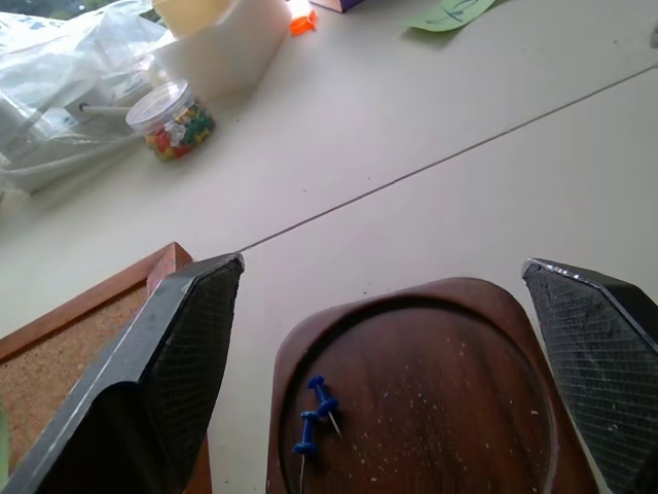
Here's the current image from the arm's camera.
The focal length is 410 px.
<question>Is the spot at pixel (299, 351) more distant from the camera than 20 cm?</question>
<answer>No.</answer>
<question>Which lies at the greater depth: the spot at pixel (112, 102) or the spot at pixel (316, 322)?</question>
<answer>The spot at pixel (112, 102).</answer>
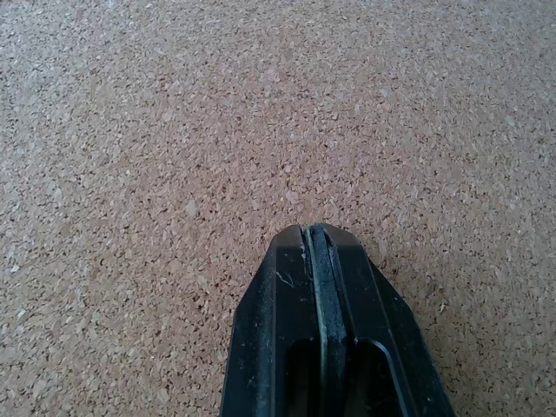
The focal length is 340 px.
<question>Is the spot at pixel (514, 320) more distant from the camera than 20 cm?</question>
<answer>No.</answer>
